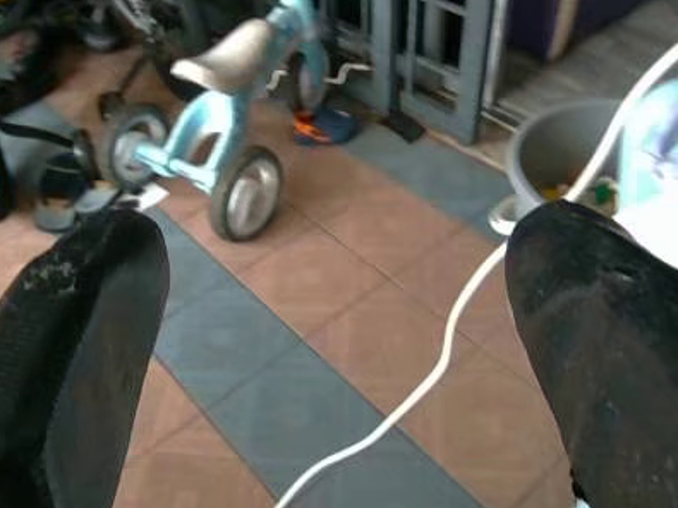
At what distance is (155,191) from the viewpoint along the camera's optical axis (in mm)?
1365

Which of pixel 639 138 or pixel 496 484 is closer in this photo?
pixel 639 138

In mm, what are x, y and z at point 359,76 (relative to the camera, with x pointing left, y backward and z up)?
(-44, -1497, 385)

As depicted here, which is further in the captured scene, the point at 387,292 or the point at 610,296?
the point at 387,292

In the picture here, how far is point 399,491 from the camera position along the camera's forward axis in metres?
0.940

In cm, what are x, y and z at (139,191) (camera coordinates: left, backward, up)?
(39.4, -136.0, 12.4)

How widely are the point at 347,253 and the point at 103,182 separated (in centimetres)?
52.2

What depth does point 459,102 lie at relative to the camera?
1342 mm

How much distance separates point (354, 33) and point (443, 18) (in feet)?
0.754

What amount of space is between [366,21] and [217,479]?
3.106ft

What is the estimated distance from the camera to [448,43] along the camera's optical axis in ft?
4.572

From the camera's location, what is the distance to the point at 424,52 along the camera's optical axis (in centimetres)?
140.3

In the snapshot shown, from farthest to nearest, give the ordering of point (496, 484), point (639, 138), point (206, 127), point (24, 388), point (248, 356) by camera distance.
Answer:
point (206, 127) > point (248, 356) > point (496, 484) > point (639, 138) > point (24, 388)

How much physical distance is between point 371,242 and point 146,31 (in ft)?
2.288

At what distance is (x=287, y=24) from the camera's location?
132.5 centimetres

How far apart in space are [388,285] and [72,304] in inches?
43.72

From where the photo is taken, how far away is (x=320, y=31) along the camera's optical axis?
4.555 feet

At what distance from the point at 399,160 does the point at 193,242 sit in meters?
0.435

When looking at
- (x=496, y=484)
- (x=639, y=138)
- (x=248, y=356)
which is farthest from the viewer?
(x=248, y=356)

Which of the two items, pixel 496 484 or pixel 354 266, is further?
pixel 354 266

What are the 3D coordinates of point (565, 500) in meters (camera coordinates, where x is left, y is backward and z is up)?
(-0.288, -0.930, -0.313)

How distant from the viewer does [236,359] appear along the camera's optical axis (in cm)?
109.1

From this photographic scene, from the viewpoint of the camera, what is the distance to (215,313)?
115.6cm
